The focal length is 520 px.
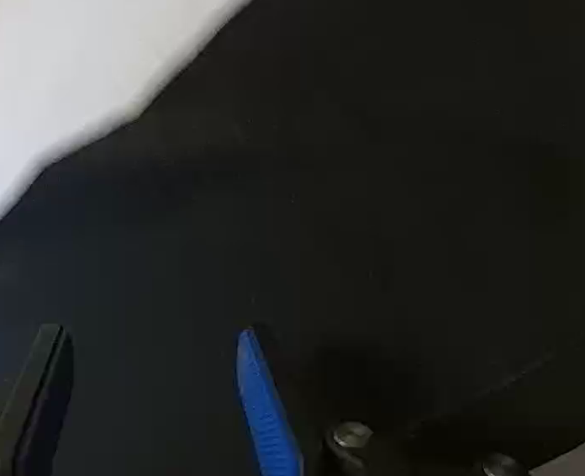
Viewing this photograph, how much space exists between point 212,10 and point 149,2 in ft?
0.235

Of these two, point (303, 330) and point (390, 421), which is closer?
point (390, 421)

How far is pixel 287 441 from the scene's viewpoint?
8.2 centimetres

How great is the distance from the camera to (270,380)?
9.8 cm

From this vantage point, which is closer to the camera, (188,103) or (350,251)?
(350,251)

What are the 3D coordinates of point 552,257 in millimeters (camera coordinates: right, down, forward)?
(60, 5, 108)

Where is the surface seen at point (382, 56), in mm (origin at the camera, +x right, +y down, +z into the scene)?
(30, -54, 153)

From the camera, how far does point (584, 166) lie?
10.7 cm

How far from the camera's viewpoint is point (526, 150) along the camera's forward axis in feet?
0.387

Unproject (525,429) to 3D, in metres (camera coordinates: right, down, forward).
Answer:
(0.054, 0.041, 0.101)

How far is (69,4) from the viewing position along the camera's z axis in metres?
0.373

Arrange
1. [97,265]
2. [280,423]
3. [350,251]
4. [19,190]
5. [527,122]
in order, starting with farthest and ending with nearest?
[19,190] → [97,265] → [350,251] → [527,122] → [280,423]

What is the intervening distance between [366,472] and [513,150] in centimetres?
8.4

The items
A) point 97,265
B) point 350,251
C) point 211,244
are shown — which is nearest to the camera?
point 350,251

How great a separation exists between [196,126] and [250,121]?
3.0 centimetres

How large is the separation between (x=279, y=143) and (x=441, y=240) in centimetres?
6.8

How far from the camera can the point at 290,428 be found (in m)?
0.085

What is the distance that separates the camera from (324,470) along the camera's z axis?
0.256 feet

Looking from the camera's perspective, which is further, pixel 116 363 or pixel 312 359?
pixel 116 363

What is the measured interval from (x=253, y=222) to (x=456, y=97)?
0.249 ft

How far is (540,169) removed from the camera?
11.4cm

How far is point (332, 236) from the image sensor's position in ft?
0.492
